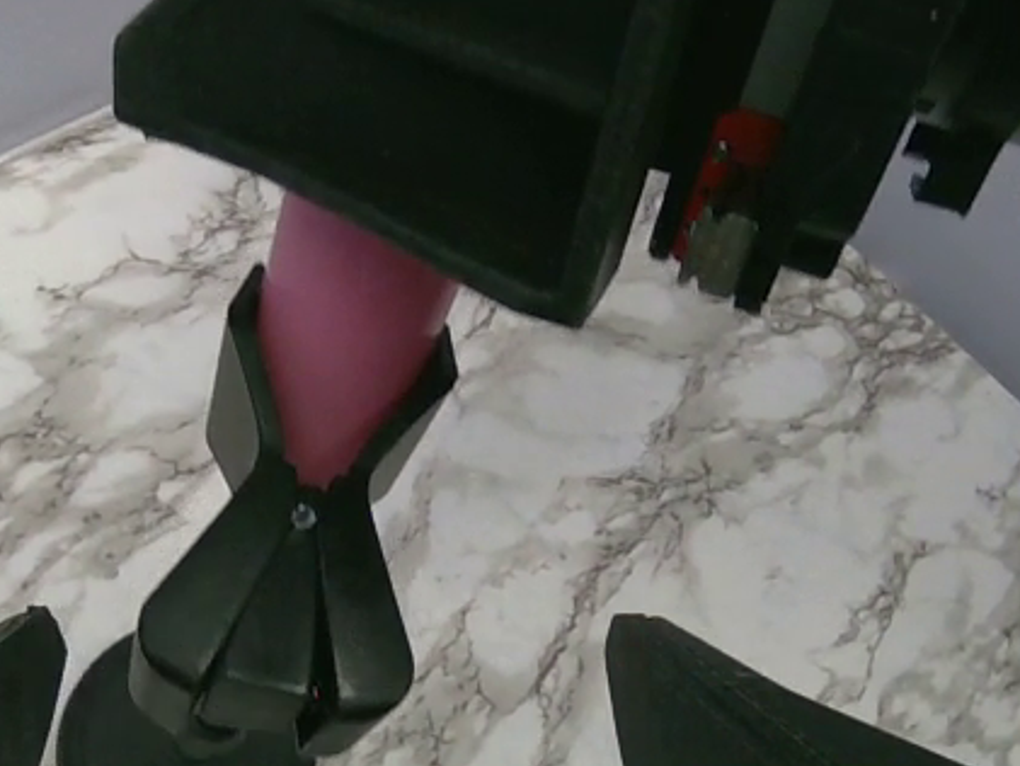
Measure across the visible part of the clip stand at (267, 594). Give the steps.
Actual size ≈ 3.7 cm
Edge pixels: (182, 559), (411, 653)
Apparent size = √((411 − 182)² + (653 − 559)²) = 248 px
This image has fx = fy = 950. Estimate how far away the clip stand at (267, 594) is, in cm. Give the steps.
Depth = focal length × actual size ÷ apparent size = 950 × 3.7 ÷ 248 = 14.2 cm
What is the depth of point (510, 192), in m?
0.111
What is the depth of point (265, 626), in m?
0.140
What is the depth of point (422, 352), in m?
0.160
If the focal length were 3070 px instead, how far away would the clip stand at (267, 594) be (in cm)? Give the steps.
Depth = focal length × actual size ÷ apparent size = 3070 × 3.7 ÷ 248 = 45.8 cm
